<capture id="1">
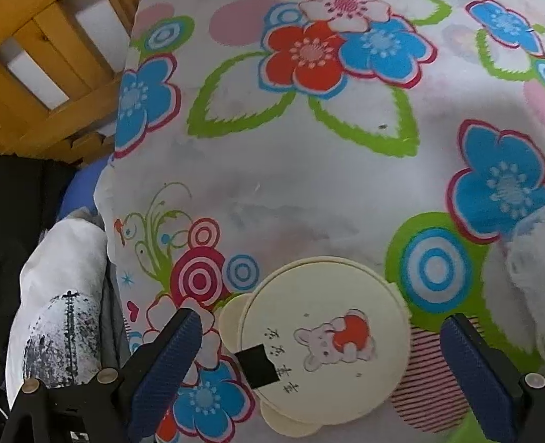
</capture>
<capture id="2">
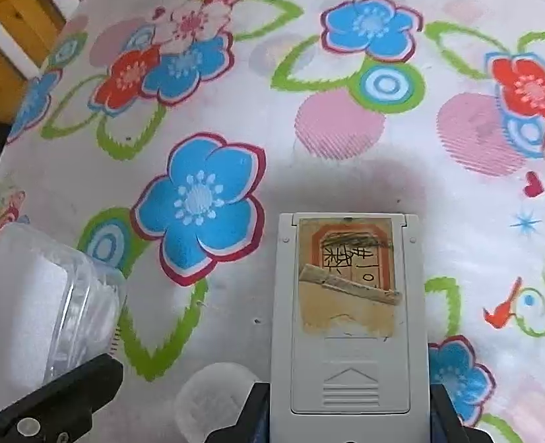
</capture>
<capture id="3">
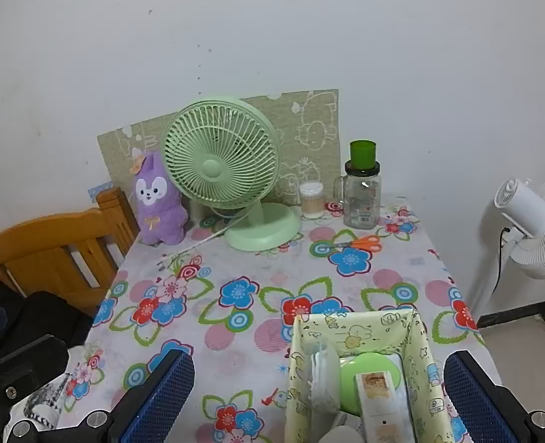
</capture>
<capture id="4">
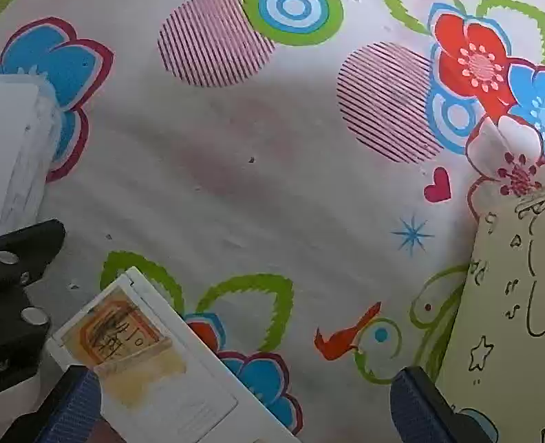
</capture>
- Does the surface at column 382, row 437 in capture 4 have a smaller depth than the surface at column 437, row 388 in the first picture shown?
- no
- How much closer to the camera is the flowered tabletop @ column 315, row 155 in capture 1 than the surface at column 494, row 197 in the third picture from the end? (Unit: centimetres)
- 4.8cm
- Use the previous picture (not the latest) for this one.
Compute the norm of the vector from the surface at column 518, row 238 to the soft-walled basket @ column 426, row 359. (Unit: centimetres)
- 60.3cm
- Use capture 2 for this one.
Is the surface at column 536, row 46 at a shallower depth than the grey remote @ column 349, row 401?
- no
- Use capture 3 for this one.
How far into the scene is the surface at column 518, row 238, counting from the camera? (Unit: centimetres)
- 62.5cm
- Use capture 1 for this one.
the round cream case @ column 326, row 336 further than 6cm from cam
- yes
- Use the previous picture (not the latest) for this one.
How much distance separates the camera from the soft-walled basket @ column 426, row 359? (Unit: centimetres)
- 27.6cm
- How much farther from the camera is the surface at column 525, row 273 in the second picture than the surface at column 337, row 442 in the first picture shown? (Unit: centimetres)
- 6.9cm
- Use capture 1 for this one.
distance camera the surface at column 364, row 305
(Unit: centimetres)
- 12.4cm
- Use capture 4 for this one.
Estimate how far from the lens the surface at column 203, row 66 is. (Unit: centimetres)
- 18.1cm
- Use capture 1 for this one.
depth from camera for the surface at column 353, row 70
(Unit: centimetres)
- 16.9cm
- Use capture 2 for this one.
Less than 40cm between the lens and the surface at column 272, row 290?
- yes
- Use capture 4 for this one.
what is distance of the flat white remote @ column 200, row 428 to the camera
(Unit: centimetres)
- 12.9cm
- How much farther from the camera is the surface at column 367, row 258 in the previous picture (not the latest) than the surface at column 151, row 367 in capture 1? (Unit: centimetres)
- 49.6cm
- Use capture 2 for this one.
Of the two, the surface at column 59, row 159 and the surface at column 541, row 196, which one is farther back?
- the surface at column 59, row 159
